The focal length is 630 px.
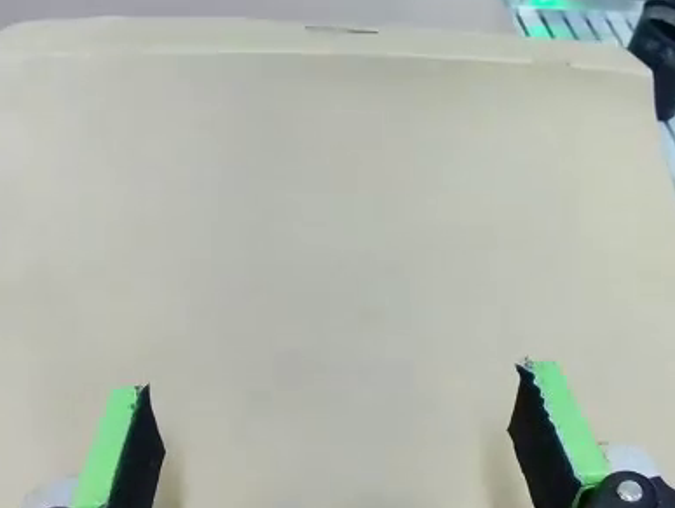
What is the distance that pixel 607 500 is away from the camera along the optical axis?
0.086 metres

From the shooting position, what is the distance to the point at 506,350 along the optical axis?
17.8 cm

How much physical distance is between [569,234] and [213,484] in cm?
15.3

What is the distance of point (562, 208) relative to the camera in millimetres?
228

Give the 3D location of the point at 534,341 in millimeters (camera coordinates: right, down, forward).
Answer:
(58, 26, 181)

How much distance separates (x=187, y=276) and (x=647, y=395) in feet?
0.481

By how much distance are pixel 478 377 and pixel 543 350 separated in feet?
0.077

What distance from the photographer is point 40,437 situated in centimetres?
15.0

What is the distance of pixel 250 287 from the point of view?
0.571 ft

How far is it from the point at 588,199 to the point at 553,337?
7.4 cm

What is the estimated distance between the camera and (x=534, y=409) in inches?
4.58

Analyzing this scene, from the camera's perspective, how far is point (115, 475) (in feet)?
0.323

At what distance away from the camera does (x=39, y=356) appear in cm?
16.0

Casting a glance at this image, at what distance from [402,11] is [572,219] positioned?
0.262 m

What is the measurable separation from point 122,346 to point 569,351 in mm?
130

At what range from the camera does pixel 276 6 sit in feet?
1.396

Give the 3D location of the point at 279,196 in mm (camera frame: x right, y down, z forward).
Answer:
(-17, -17, 187)

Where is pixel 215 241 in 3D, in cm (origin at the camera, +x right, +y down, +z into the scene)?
(-3.5, -0.3, 18.0)

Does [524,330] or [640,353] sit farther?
[640,353]
